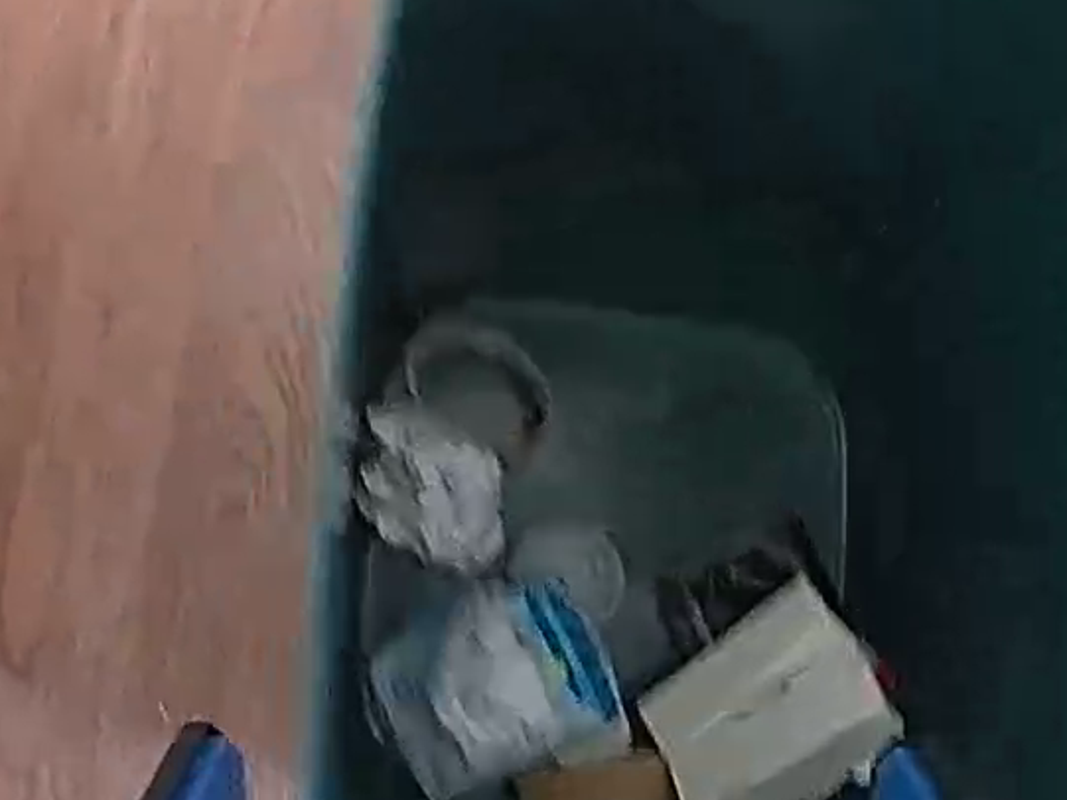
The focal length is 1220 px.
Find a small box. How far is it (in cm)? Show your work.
Position in the image: (770, 714)
Opposite edges: (672, 795), (865, 651)
Apparent size = sqrt((865 - 672)**2 + (795 - 651)**2) = 241 px
Physical size ~ 7.9 cm
Depth = focal length * physical size / apparent size = 1220 * 7.9 / 241 = 40.0 cm
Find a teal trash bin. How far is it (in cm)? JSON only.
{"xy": [1056, 399], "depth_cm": 33.7}
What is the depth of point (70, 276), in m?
0.420
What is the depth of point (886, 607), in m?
0.429
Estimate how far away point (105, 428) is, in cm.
41.6
